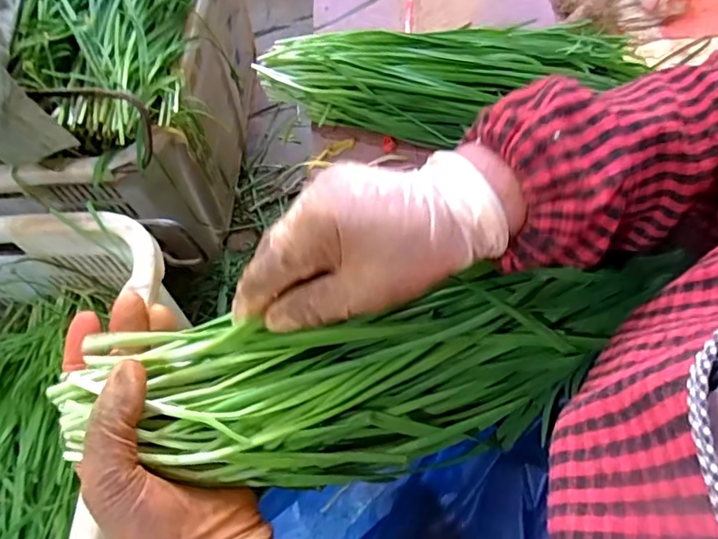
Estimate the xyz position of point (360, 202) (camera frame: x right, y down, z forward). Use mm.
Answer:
(1, -34, 273)

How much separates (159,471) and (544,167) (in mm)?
244

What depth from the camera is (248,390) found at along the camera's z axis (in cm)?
29.5

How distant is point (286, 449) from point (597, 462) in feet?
0.506

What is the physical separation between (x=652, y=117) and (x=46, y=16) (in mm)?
612

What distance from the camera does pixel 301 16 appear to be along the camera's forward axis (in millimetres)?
1169

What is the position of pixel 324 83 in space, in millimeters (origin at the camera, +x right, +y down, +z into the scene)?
(-39, -214, 631)

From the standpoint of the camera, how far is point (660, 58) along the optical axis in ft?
3.314

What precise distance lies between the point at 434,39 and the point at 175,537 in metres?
0.576

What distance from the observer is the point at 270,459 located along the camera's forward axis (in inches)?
11.36

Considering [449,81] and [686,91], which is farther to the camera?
[449,81]

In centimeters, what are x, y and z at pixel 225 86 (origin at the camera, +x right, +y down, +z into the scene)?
(-20.8, -28.5, 85.4)

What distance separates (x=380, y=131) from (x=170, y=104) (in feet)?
0.792

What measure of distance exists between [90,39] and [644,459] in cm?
64.2

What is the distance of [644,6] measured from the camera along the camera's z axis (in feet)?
3.487

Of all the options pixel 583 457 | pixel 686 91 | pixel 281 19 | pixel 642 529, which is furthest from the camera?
pixel 281 19

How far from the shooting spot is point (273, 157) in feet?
3.344

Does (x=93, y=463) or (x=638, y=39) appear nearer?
(x=93, y=463)

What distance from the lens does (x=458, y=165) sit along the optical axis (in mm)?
282

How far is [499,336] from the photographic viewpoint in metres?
0.328

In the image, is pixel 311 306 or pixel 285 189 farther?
pixel 285 189

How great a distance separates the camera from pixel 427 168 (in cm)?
29.4

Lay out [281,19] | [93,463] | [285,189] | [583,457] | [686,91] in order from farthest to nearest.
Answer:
[281,19] → [285,189] → [686,91] → [93,463] → [583,457]
